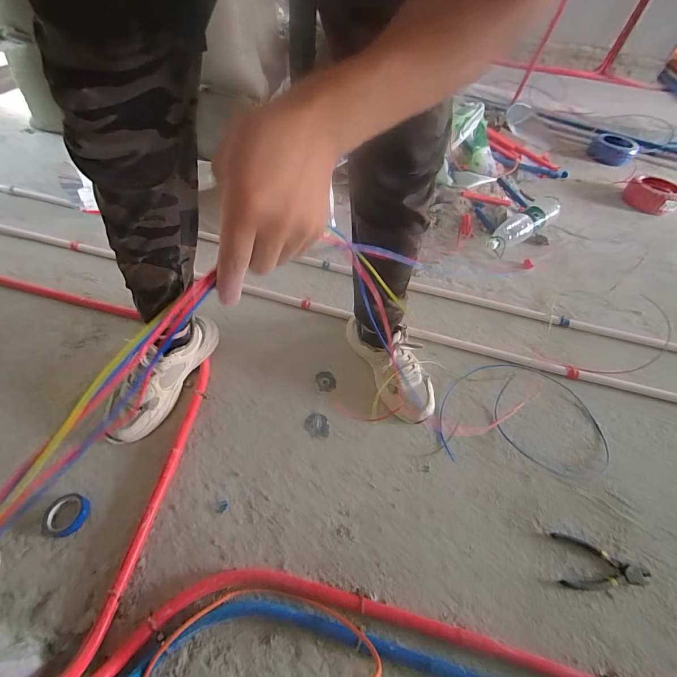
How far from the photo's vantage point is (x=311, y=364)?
81.4 centimetres

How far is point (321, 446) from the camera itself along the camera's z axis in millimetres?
695

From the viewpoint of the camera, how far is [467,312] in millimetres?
959

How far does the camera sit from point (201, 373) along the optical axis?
30.04 inches

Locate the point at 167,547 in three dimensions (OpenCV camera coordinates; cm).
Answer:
(-27.9, 34.1, 56.4)

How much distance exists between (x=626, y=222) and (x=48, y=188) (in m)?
2.201

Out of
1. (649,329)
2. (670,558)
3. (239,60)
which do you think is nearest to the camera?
(670,558)

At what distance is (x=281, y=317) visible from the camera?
88.8cm

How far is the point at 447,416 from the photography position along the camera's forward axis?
74.9cm

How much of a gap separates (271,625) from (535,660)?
39.4 centimetres

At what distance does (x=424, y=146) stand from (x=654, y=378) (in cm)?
90.1

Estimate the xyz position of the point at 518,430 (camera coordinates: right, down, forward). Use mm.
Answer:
(388, 198, 747)

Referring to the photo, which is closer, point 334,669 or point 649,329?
point 334,669

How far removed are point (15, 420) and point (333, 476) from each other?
63.2cm

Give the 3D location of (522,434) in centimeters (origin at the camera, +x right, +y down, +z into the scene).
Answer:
(39.3, 20.5, 74.2)

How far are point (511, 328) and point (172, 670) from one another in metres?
0.964

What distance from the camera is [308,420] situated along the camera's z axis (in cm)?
72.3

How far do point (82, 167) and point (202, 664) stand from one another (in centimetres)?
67.9

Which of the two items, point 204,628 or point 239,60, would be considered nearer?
point 204,628

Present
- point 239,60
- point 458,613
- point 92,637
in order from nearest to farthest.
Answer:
point 92,637 → point 458,613 → point 239,60

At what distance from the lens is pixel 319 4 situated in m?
0.351

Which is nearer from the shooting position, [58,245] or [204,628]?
[204,628]

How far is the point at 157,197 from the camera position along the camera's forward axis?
0.485 metres
